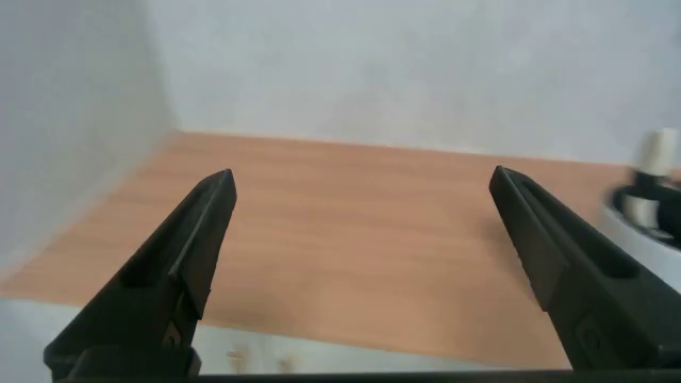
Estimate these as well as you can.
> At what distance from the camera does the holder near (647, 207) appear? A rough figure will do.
37 cm.
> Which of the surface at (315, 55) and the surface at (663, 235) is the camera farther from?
The surface at (315, 55).
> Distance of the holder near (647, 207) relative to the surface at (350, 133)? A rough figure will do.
67 cm.
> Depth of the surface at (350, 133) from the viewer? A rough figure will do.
94 cm.
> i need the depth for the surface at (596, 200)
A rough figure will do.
76 cm.
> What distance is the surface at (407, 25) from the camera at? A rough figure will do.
76 cm.
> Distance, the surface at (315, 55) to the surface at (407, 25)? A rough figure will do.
22 cm.
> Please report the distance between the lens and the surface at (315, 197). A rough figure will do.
73 cm.
